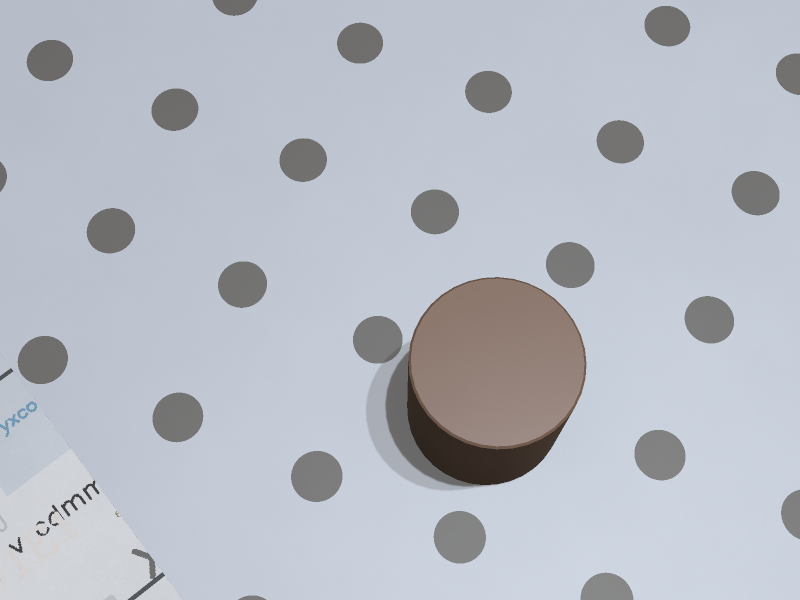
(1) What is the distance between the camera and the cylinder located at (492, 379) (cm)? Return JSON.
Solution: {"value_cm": 34.0}
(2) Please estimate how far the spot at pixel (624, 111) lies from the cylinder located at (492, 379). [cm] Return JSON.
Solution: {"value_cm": 13.1}
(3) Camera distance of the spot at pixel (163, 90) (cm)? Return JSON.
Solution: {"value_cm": 43.0}
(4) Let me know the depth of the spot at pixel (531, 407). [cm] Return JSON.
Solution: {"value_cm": 33.8}
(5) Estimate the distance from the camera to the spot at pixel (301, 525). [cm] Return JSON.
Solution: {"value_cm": 38.5}
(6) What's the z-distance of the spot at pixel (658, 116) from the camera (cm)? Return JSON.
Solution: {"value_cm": 42.7}
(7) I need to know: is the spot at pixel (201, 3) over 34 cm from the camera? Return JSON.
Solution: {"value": true}
